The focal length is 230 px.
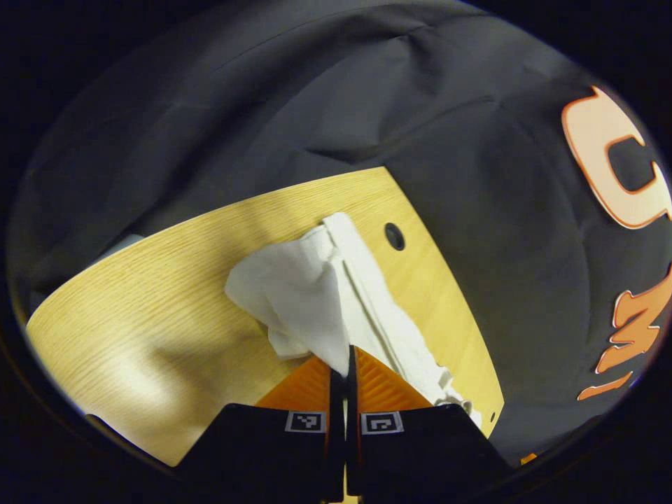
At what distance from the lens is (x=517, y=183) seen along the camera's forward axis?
0.31 meters

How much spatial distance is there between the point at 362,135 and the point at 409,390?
436mm

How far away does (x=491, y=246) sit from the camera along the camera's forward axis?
40.5cm

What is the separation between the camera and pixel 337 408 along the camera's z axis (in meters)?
0.07

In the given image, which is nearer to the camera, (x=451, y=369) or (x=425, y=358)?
(x=425, y=358)

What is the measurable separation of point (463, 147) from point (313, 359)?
0.48 metres

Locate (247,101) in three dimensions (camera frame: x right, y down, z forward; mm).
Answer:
(-166, -314, 299)

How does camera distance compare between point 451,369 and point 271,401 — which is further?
point 451,369

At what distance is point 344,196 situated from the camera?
369 millimetres

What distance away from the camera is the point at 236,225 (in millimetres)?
231

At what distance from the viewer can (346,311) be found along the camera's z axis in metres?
0.25

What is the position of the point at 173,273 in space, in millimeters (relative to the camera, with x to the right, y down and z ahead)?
(-152, 22, 168)

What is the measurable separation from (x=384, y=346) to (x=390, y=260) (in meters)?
0.17

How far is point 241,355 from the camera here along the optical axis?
0.17 meters

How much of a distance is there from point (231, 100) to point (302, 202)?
0.28 metres

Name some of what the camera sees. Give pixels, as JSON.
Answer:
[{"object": "wooden table", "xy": [127, 315]}, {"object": "white trousers", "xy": [316, 294]}]

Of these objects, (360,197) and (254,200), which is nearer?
(254,200)

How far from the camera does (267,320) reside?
6.77 inches
